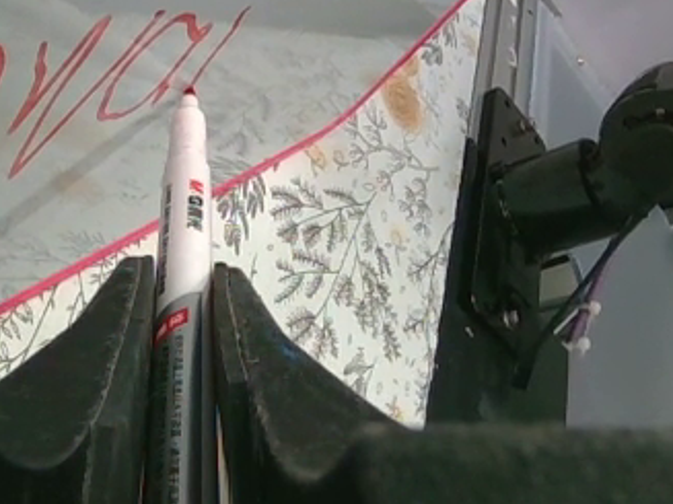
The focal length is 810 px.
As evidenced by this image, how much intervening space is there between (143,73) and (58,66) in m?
0.032

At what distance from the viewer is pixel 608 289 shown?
654 mm

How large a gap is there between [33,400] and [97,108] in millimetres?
92

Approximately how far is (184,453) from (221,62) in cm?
11.3

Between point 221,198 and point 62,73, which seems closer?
point 62,73

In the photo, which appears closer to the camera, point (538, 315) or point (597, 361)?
point (538, 315)

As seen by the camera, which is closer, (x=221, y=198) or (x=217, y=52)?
(x=217, y=52)

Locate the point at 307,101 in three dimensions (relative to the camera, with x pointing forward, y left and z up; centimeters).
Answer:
(30.7, 1.1, 5.7)

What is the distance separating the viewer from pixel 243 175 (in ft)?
1.170

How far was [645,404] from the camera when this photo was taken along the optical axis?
2.105 ft

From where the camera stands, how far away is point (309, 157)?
40.1 cm

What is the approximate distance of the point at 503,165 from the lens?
1.790ft

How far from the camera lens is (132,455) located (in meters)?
0.087

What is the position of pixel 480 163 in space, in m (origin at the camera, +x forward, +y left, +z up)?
(0.543, -0.091, 0.058)

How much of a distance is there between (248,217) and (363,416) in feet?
0.898

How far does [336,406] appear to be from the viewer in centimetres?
8.4

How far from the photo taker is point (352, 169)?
1.404ft
